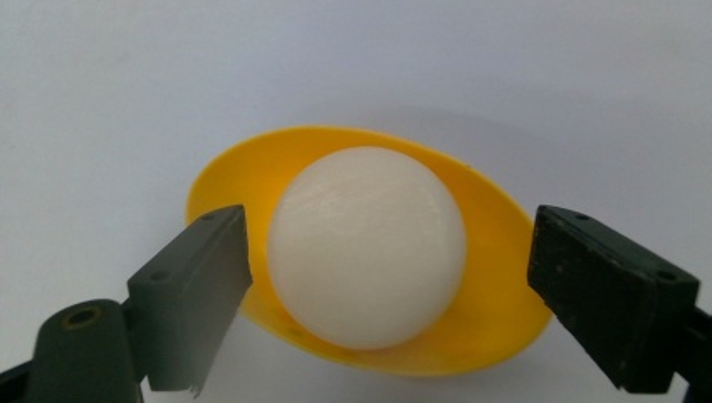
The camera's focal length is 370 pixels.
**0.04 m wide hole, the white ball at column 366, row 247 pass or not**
No

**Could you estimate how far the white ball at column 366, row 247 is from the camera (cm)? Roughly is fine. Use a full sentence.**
Seen from the camera, the white ball at column 366, row 247 lies at a depth of 11 cm.

